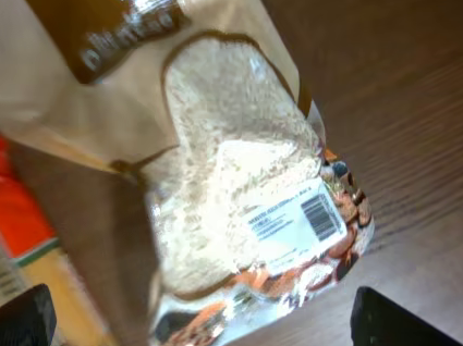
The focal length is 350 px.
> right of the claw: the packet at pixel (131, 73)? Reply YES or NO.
NO
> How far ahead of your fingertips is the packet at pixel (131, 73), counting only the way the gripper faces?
10.5 centimeters
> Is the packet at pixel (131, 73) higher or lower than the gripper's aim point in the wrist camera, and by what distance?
Up 4.4 centimeters
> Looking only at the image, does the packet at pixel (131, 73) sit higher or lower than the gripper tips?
Higher
